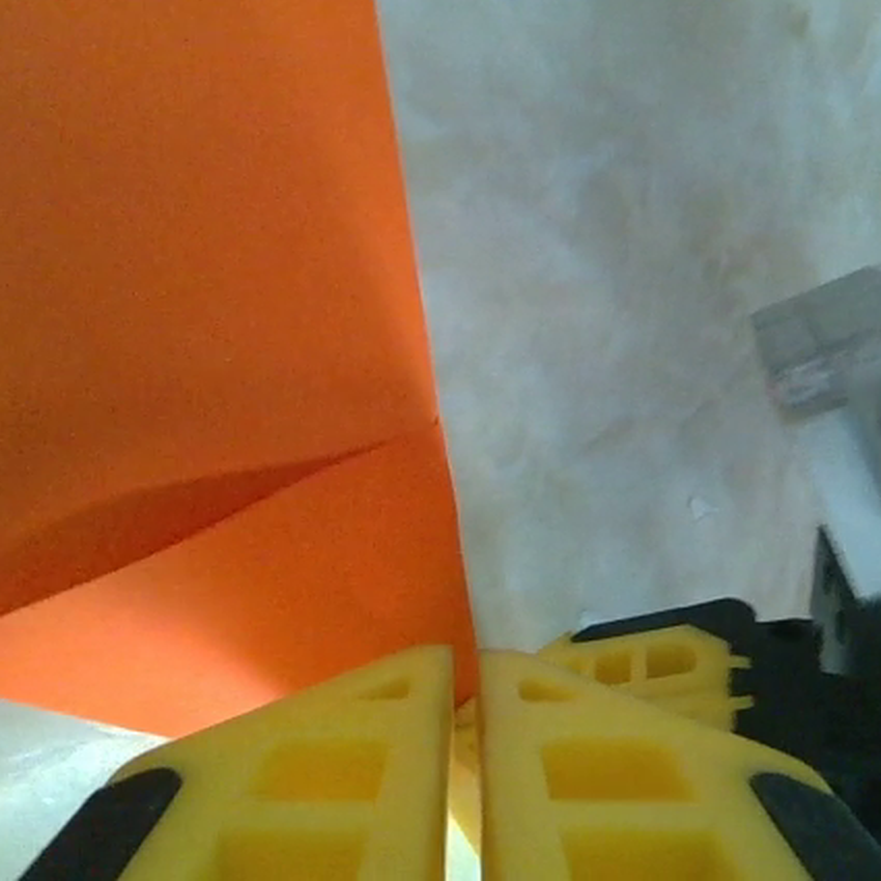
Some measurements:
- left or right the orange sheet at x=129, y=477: Left.
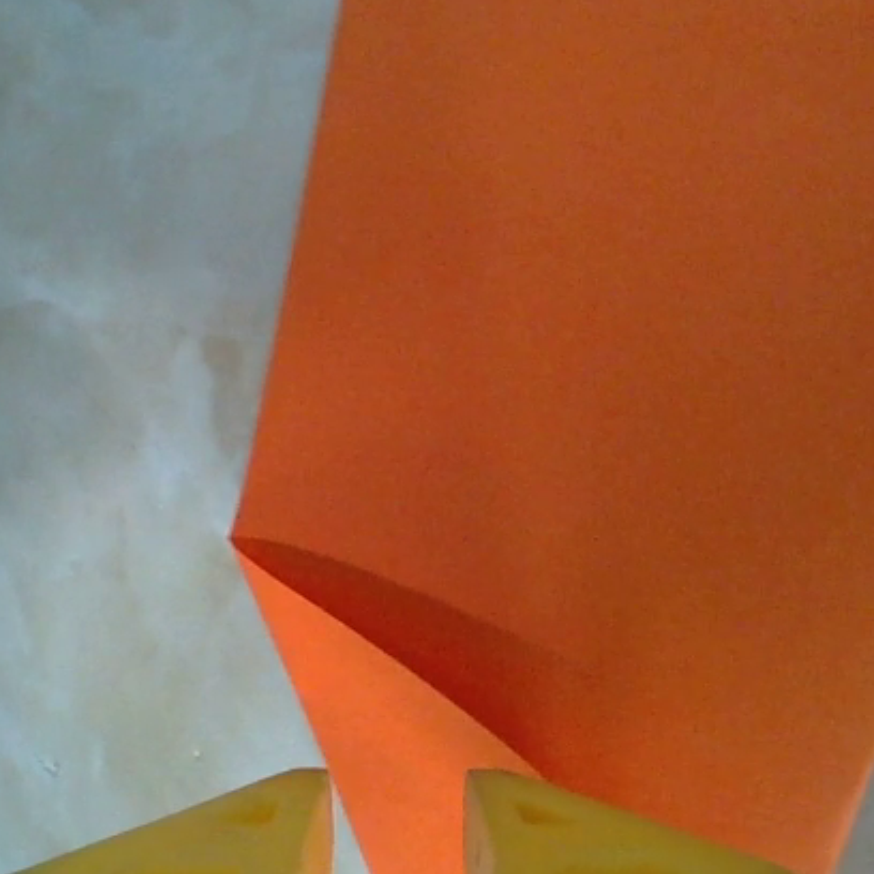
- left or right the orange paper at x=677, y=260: Right.
